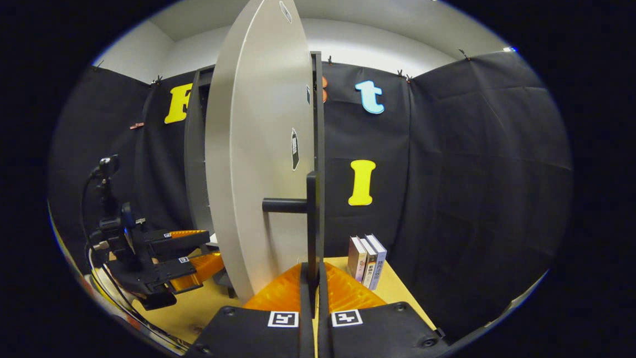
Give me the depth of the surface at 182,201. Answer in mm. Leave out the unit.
837
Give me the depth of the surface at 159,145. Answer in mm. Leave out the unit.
768
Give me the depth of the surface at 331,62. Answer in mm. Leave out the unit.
952
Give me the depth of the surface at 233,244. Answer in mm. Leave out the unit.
82
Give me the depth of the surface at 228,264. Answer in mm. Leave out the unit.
84
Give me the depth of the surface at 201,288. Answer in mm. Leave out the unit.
502
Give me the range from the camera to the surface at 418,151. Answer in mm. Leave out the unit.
988
